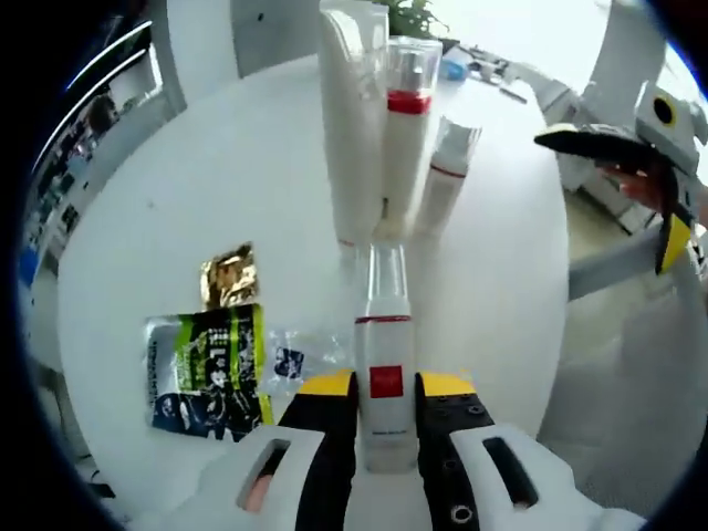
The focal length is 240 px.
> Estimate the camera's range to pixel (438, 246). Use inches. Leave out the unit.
8.6
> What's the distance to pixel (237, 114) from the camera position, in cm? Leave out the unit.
37.8
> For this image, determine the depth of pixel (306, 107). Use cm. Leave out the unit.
37.0
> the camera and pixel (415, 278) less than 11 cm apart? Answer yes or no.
no
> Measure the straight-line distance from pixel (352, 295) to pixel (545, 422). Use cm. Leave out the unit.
21.5
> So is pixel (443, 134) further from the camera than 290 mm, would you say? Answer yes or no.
no
